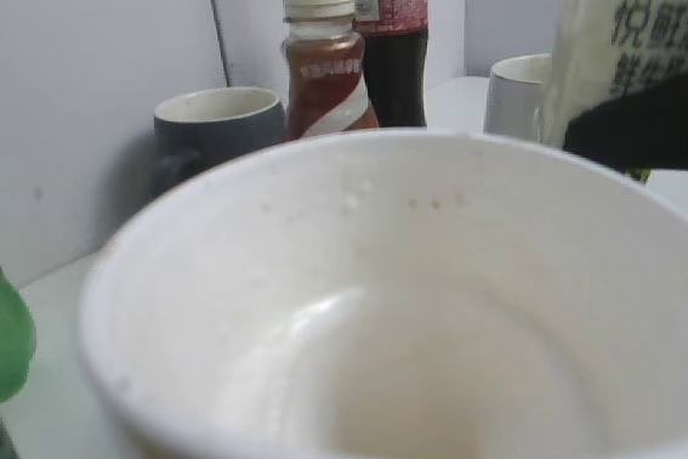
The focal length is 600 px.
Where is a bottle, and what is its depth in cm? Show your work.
Position in the image: (324, 49)
Opposite edges: (290, 69), (361, 66)
Size in pixels = sqrt((361 - 290)**2 + (69 - 66)**2) = 71 px
Actual size ~ 3.1 cm
Depth = focal length * actual size / size in pixels = 600 * 3.1 / 71 = 26.2 cm
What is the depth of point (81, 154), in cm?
37.5
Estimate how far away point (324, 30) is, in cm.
25.3
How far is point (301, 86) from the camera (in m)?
0.260
